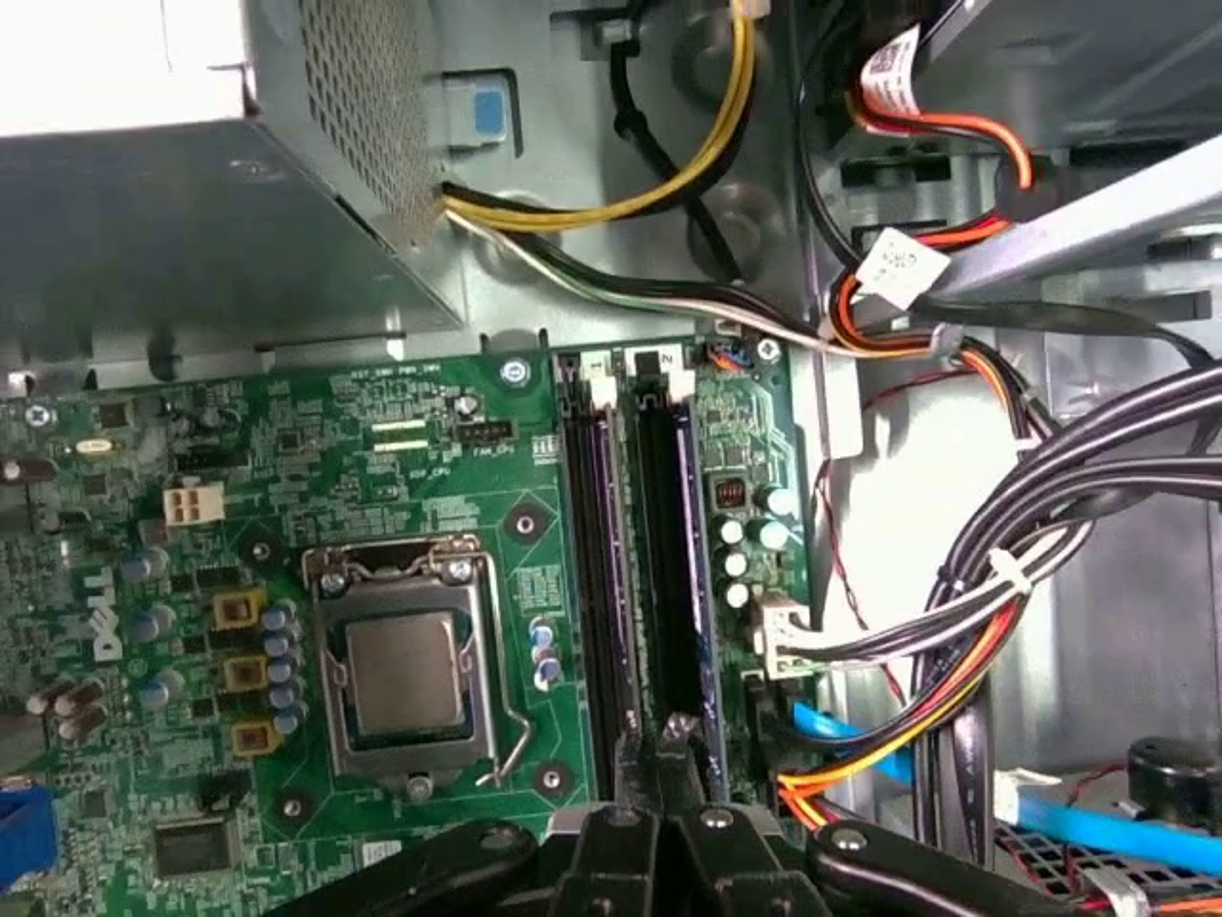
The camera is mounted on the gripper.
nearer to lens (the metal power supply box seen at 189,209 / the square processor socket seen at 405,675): metal power supply box
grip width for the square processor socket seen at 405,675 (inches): 1.2
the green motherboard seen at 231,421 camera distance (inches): 8.3
